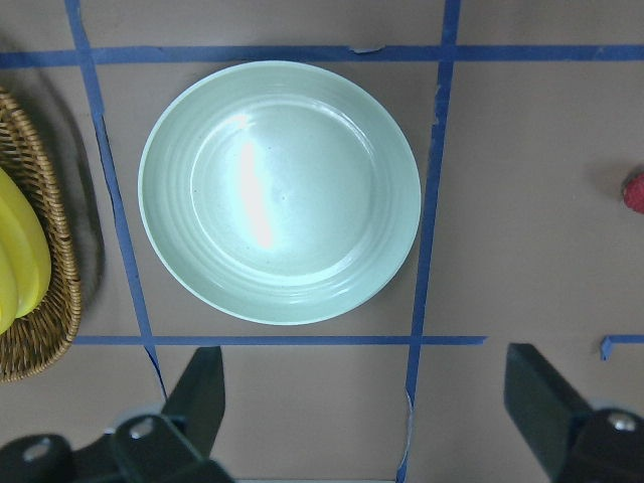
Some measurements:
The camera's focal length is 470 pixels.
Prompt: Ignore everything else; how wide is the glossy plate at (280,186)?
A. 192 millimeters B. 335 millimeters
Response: A. 192 millimeters

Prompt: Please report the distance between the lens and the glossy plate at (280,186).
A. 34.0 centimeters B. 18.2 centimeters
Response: A. 34.0 centimeters

